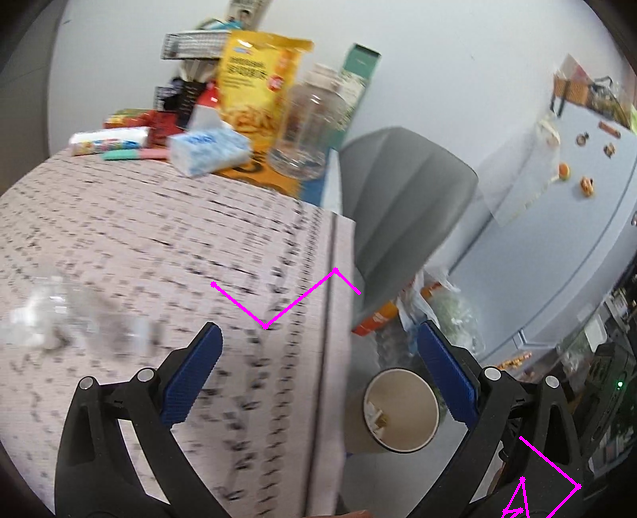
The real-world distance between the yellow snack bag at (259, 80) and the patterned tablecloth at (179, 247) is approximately 42.7 centimetres.
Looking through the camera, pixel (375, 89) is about 65.8 centimetres away.
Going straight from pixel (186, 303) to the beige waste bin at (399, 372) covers 58.2 centimetres.
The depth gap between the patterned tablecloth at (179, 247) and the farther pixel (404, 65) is 34.1 centimetres.
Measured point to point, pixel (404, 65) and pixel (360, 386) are 126.0 centimetres apart.
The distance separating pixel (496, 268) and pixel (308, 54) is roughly 105.7 centimetres.
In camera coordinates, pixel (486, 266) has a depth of 86.6 centimetres.
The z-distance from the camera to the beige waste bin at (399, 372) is 58.5 centimetres.
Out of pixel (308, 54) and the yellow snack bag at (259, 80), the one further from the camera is pixel (308, 54).
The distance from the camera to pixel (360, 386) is 95.8 centimetres.
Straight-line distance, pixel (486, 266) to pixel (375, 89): 82.0 centimetres.
